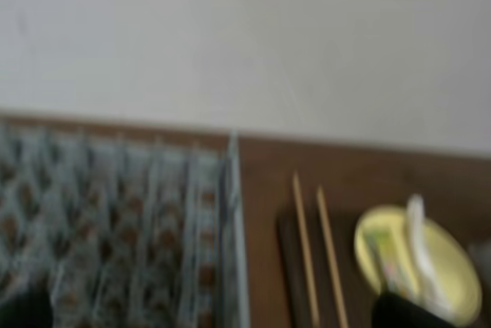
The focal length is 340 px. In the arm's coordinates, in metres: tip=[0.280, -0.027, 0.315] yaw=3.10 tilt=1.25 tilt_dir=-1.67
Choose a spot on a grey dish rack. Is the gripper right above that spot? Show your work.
Grey dish rack: at (92, 217)
Going straight down, the gripper lands: below the picture
Error right in the picture ~ -0.117 m
Error up in the picture ~ 0.256 m
Picture right, in the arm's axes = (cos(yaw), sin(yaw)) = (cos(3.10), sin(3.10)) = (-0.999, 0.042)
Picture up, in the arm's axes = (-sin(yaw), cos(yaw)) = (-0.042, -0.999)
Move = error right * picture right + error up * picture up = -0.117 * (-0.999, 0.042) + 0.256 * (-0.042, -0.999) = (0.106, -0.261) m
Target = tip + move = (0.280, -0.027) + (0.106, -0.261) = (0.386, -0.288) m
Length of the move = sqrt(0.106**2 + (-0.261)**2) = 0.282 m
Lined up (within 0.02 m)? 0.282 >= 0.02, so no
